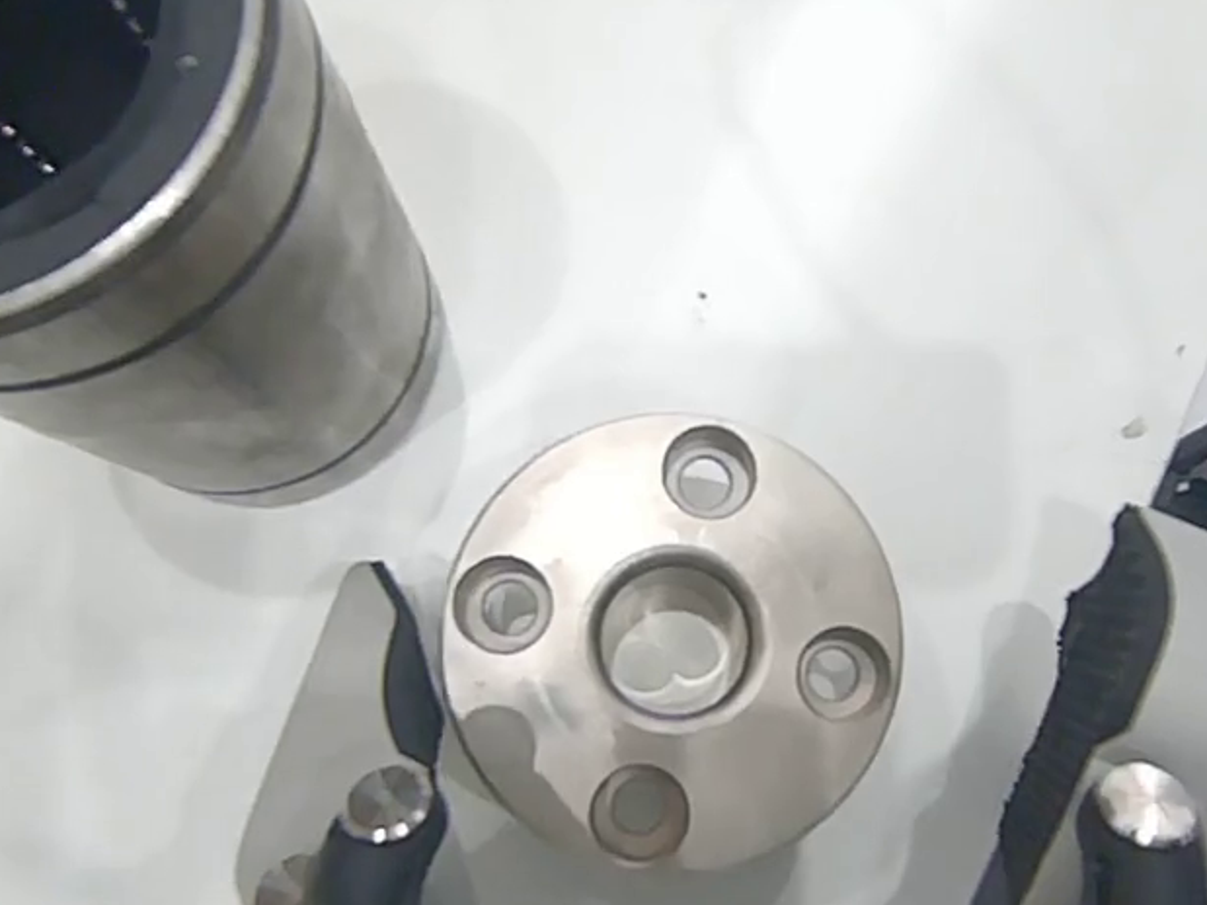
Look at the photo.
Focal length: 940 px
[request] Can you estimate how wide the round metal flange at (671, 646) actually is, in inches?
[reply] 2.1 inches
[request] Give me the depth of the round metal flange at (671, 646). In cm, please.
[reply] 11.3 centimeters
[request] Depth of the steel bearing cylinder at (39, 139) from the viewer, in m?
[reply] 0.101 meters
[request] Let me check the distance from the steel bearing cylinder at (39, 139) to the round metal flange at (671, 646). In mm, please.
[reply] 91 millimeters
